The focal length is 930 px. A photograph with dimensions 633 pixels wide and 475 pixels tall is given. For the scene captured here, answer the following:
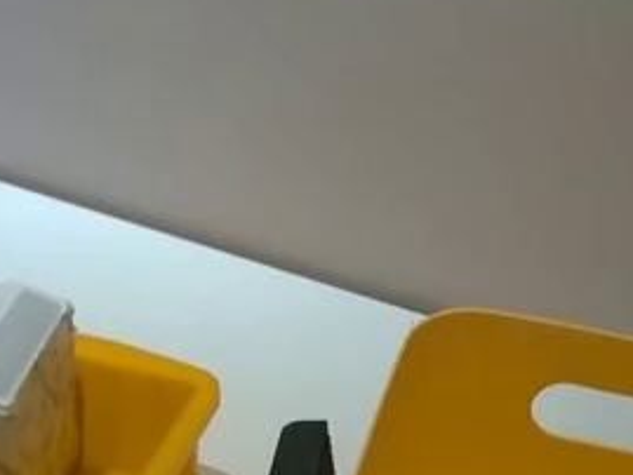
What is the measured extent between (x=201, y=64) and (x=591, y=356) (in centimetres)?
27.6

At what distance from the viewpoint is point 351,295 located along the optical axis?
56.9 cm

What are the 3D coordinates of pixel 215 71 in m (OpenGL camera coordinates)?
(-0.052, 0.089, -0.528)

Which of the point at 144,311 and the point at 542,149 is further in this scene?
the point at 144,311

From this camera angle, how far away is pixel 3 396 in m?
0.347

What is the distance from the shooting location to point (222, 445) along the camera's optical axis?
469mm

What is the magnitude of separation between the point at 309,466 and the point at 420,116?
34.6 cm

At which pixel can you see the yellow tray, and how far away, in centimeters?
(125, 360), 41.4 centimeters

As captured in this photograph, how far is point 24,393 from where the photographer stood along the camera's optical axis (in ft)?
1.175

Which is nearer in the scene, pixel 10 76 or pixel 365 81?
pixel 365 81

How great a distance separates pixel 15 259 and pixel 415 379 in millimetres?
286

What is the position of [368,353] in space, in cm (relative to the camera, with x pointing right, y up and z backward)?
(3.0, -6.7, -52.9)

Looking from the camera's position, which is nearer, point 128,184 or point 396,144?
point 396,144

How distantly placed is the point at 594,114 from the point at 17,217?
1.157ft

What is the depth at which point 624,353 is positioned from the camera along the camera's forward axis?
360 millimetres

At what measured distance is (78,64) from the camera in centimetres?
56.3

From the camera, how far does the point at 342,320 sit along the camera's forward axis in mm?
550

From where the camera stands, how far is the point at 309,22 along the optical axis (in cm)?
48.8
